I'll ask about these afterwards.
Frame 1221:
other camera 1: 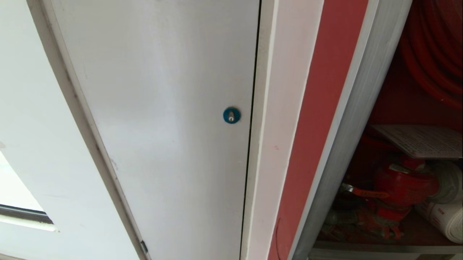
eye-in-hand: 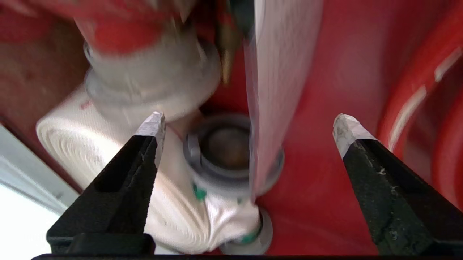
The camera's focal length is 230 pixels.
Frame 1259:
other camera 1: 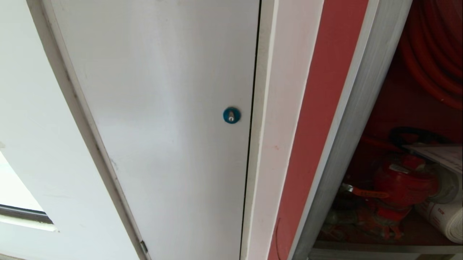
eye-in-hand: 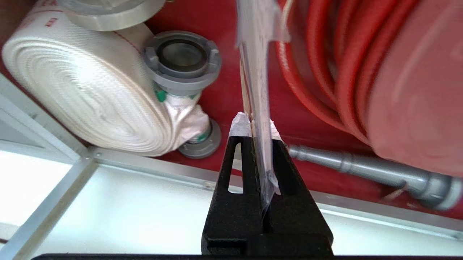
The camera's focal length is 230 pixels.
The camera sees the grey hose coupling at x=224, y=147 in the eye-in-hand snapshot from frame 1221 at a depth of 0.26 m.
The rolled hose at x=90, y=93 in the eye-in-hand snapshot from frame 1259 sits 0.34 m from the camera.
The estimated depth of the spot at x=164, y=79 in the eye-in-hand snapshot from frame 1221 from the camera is 0.16 m.
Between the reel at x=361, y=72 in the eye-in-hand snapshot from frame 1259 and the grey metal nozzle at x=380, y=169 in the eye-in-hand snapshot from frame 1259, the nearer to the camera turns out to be the reel.
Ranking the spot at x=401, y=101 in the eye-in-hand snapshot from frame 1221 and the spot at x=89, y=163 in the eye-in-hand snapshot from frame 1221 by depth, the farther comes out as the spot at x=89, y=163 in the eye-in-hand snapshot from frame 1221.
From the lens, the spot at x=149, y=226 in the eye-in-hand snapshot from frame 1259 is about 0.42 m away.
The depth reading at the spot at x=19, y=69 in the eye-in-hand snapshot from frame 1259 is 0.30 m.
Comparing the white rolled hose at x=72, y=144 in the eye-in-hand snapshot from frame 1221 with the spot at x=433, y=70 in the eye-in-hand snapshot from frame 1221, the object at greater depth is the white rolled hose at x=72, y=144 in the eye-in-hand snapshot from frame 1221.
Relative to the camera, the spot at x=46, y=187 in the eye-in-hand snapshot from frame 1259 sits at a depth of 0.49 m.
